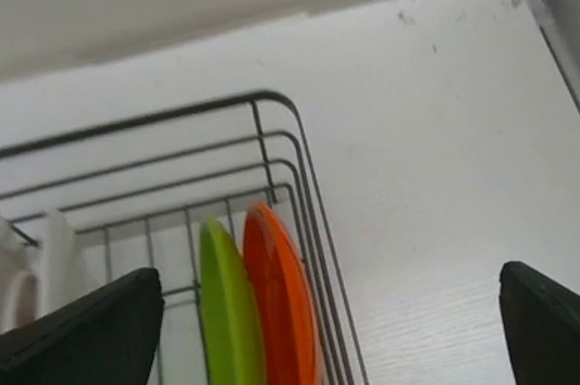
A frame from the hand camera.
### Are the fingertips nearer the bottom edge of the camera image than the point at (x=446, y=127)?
yes

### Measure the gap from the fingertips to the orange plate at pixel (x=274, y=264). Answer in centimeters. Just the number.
15.1

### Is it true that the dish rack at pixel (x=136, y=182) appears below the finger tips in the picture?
no

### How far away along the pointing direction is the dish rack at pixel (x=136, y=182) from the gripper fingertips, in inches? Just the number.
8.9

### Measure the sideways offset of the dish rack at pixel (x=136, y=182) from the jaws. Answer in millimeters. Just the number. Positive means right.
-161

